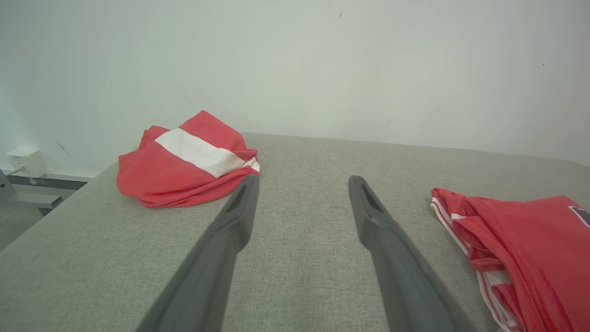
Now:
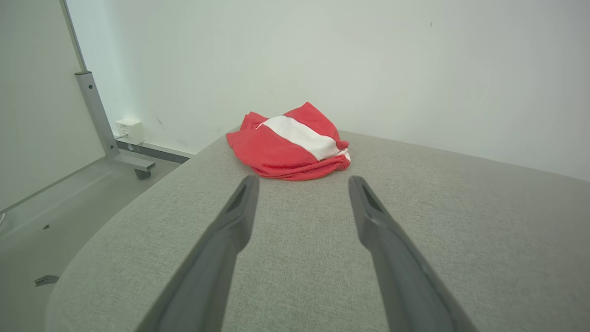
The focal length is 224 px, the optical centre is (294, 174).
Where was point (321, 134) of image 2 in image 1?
[217, 147]
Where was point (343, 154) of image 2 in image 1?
[248, 165]
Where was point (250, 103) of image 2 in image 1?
[164, 114]
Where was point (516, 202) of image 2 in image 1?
[428, 189]
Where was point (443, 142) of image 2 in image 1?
[368, 133]
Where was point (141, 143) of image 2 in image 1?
[44, 174]
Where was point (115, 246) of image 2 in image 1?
out of view
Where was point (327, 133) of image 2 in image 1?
[223, 145]
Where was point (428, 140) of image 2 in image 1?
[354, 133]
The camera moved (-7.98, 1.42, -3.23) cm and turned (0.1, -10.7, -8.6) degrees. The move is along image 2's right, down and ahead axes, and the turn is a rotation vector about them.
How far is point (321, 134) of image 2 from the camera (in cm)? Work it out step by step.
In image 1: (217, 147)
Lens distortion: small
Without the rotation = (217, 147) rotated by (-0.1, 10.7, 8.6) degrees = (266, 141)
Disparity in x = 266 - 321 = -55 px
Pixels from centre = 266 - 294 = -28 px
Depth = (focal length * move right - pixels from centre * move ahead) / disparity = (224 * (-7.98) - (-28) * (-3.23)) / (-55) = (-1787.52 - 90.44) / (-55) = -1877.96 / (-55) = 34.1 cm
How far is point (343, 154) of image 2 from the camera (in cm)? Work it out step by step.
In image 1: (248, 165)
Lens distortion: small
Without the rotation = (248, 165) rotated by (-0.1, 10.7, 8.6) degrees = (292, 162)
Disparity in x = 292 - 343 = -51 px
Pixels from centre = 292 - 294 = -2 px
Depth = (focal length * move right - pixels from centre * move ahead) / disparity = (224 * (-7.98) - (-2) * (-3.23)) / (-51) = (-1787.52 - 6.46) / (-51) = -1793.98 / (-51) = 35.2 cm
